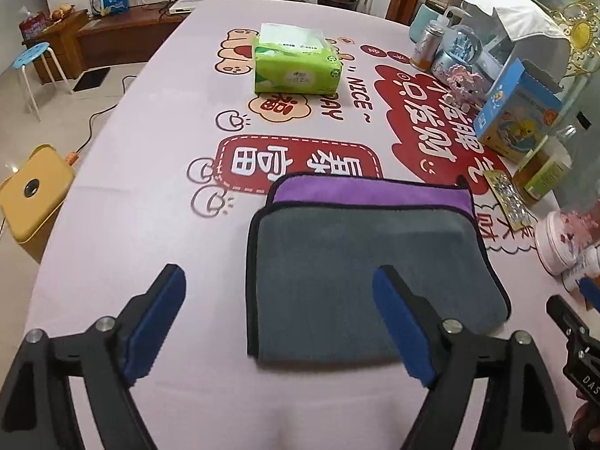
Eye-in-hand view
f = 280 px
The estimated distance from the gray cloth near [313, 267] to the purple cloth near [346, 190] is 10.8 centimetres.
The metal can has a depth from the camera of 49.8 centimetres.
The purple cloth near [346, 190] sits 31.7 centimetres from the camera.
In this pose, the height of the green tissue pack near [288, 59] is 7.7 centimetres.
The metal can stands 11.5 centimetres high.
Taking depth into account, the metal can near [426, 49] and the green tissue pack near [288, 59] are 37.1 centimetres apart.
